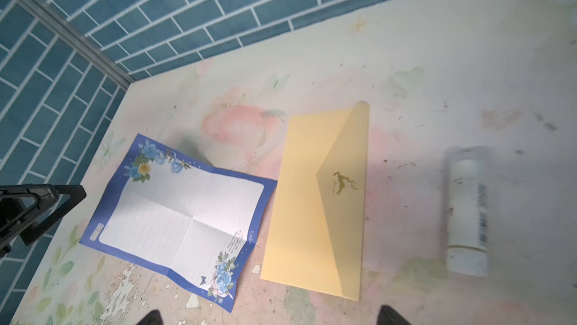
1. Turn the picture a quarter turn clockwise: would the yellow envelope @ (315, 234) be below or above the white glue stick @ (466, 259)?
above
2. Would it be a mistake to say the yellow envelope @ (315, 234) is farther from the camera than the white glue stick @ (466, 259)?
no
3. If a box is put right beside the yellow envelope @ (315, 234) on its right-hand side in the picture, is it horizontally closer to the white glue stick @ (466, 259) than the yellow envelope @ (315, 234) is?
yes
